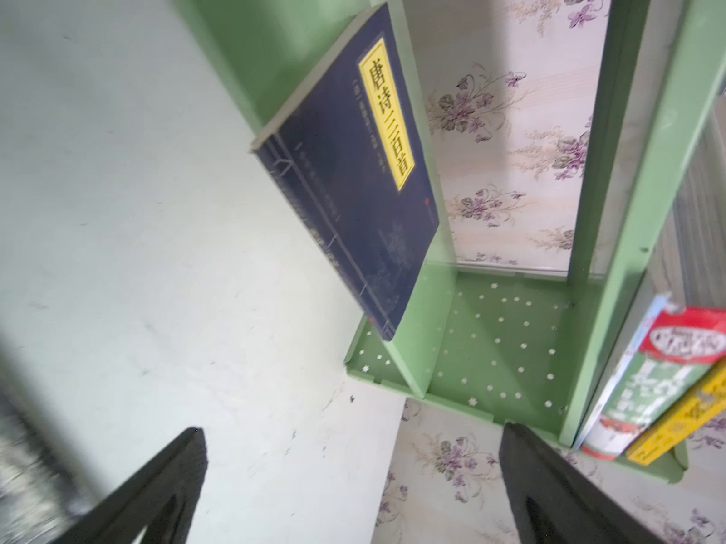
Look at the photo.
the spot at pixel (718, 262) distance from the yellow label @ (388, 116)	185 millimetres
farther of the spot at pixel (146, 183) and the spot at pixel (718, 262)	the spot at pixel (146, 183)
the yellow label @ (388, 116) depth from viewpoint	216 millimetres
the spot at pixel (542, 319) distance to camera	400 millimetres
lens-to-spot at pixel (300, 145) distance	153 millimetres
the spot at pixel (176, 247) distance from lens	233 millimetres
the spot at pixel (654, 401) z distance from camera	184 millimetres
